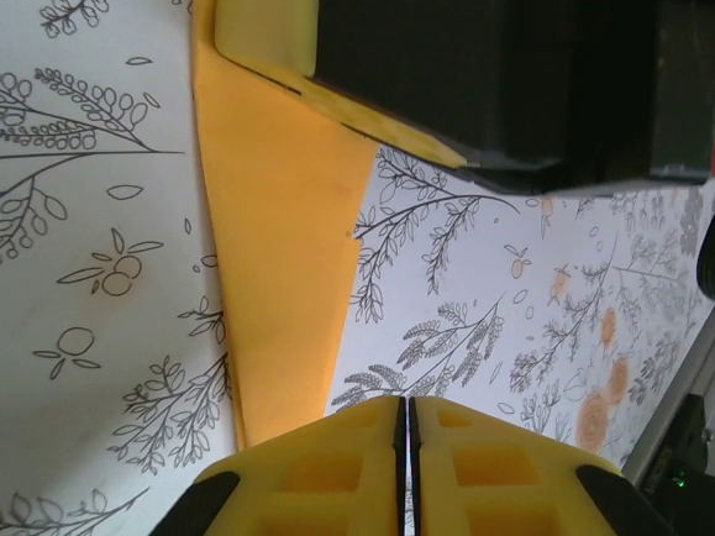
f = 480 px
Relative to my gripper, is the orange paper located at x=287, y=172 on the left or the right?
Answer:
left
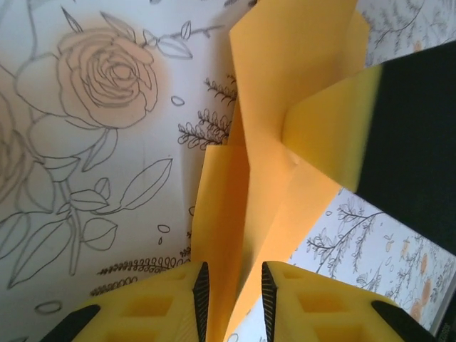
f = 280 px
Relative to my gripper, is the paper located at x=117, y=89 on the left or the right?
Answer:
left
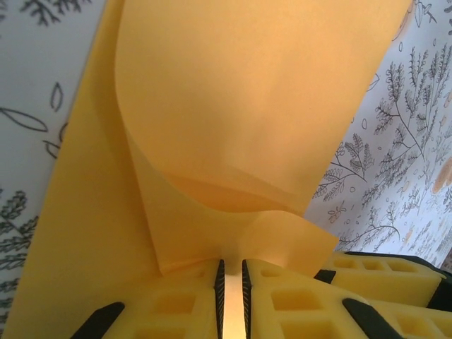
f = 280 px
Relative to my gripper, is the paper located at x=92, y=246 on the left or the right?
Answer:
left
